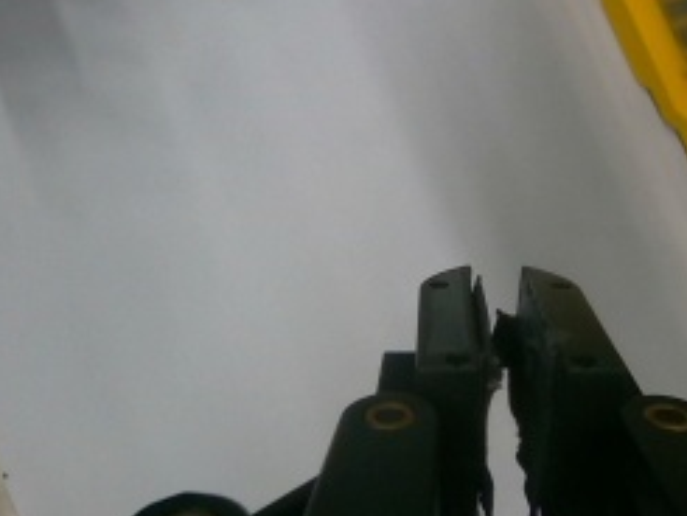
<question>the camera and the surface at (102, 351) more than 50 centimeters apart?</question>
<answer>No.</answer>
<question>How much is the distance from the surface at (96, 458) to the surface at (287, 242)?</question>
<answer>Approximately 13.7 centimeters.</answer>
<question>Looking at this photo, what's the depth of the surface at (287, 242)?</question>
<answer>31.1 centimeters or so.</answer>
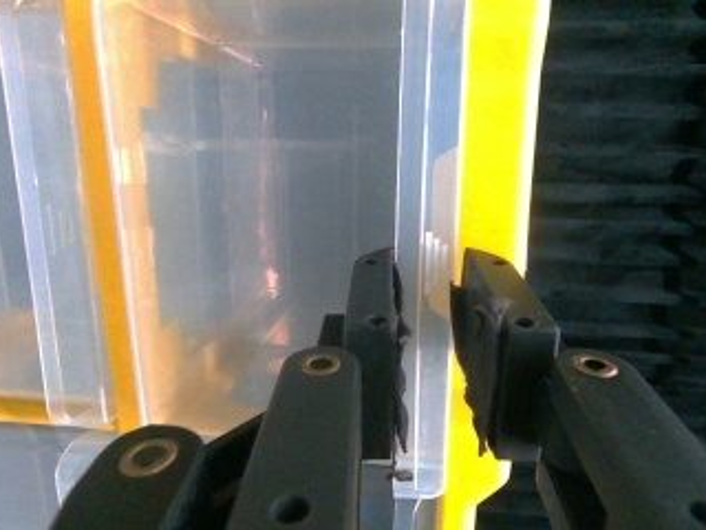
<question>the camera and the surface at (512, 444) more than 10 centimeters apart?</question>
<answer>No.</answer>
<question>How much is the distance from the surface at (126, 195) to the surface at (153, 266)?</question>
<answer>Approximately 2.2 centimeters.</answer>
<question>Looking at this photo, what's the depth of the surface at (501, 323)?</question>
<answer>7.5 centimeters or so.</answer>
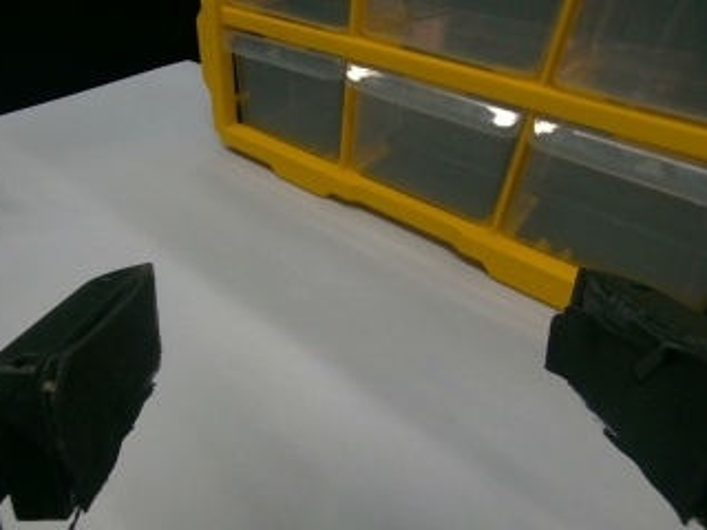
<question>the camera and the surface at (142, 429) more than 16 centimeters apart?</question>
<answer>Yes.</answer>
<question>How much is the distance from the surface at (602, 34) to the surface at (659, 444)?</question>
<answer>Approximately 21.8 centimeters.</answer>
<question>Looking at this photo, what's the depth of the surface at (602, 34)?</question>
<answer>23.2 centimeters or so.</answer>
